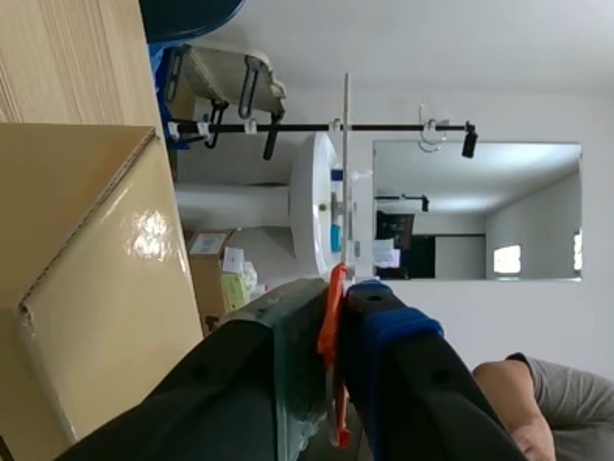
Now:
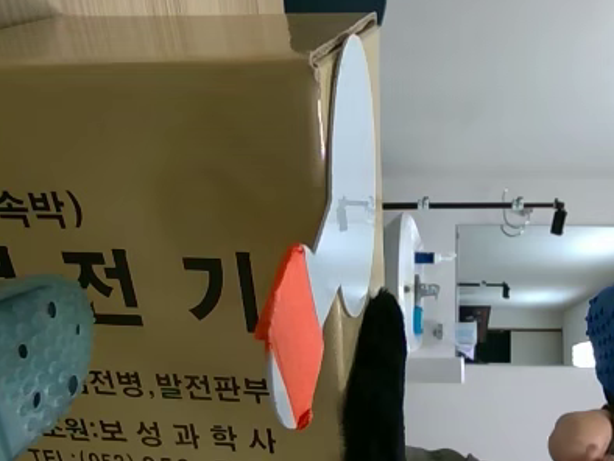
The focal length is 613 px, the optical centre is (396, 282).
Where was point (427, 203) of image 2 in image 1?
[338, 125]
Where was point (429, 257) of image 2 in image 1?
[344, 175]
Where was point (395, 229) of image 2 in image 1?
[306, 149]
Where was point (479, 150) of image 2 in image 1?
[394, 63]
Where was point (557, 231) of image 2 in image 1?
[468, 154]
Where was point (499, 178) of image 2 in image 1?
[416, 91]
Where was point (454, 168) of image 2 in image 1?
[370, 82]
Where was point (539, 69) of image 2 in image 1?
out of view
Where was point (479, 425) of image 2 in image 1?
hidden
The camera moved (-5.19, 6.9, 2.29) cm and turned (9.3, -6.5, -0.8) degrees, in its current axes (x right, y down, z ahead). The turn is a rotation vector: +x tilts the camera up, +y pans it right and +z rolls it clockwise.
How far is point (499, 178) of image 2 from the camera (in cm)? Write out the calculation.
Same point in image 1: (416, 91)
Lens distortion: small
With the camera's turn undone = (416, 91) rotated by (-9.3, 6.5, 0.8) degrees = (486, 195)
Shift in y = 195 − 178 = 17 px
Pixels from centre = 195 − 282 = -87 px
Depth = (focal length × move down − pixels from centre × move ahead) ÷ shift = (613 × 6.9 − (-87) × 2.29) ÷ 17 = (4229.7 − (-199.23)) ÷ 17 = 4428.93 ÷ 17 = 260.5 cm
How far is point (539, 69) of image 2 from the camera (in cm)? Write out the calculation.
Same point in image 1: out of view, so can't triangulate
Estimated depth ≈ 179.3 cm
